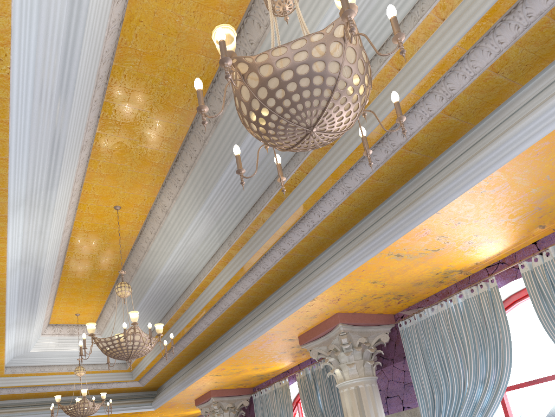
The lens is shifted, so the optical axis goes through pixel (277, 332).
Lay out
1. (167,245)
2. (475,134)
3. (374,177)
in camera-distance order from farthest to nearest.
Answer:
(167,245) > (374,177) > (475,134)

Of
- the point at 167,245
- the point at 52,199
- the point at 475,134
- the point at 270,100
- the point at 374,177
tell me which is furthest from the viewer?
the point at 167,245

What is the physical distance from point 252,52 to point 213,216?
6.94 ft

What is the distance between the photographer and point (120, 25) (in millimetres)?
3740

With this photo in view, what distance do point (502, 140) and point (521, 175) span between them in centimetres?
44

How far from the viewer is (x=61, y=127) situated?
13.2ft

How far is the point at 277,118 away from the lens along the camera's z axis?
2206 millimetres

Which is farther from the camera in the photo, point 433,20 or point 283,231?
point 283,231

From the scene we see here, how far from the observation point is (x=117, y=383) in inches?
429

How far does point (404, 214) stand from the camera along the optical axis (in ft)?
14.0

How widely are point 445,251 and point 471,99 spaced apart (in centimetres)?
168

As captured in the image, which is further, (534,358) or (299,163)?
(534,358)

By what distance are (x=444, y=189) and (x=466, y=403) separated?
9.34 ft

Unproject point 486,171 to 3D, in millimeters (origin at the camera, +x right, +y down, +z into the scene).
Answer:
(1632, -1262, 3617)

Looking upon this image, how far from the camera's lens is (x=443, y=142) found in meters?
4.05

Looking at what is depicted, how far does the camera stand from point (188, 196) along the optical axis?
18.4 feet

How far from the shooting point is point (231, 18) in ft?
12.6

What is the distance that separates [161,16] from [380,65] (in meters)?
1.80

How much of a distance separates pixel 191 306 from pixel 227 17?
438 centimetres

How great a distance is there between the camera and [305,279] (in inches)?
235

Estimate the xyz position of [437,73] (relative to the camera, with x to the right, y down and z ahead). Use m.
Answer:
(1.17, -1.91, 3.41)

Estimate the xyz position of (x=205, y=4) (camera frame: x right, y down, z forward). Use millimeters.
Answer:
(-572, -2621, 3700)

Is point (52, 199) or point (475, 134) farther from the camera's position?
point (52, 199)
